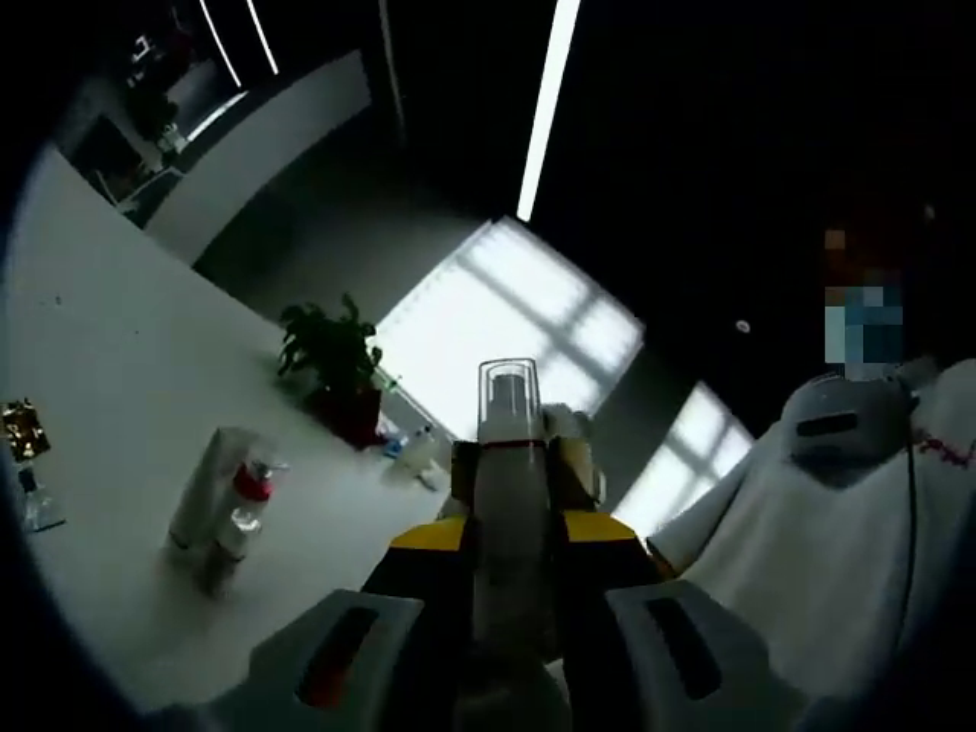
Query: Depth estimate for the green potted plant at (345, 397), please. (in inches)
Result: It's about 38.9 inches away.
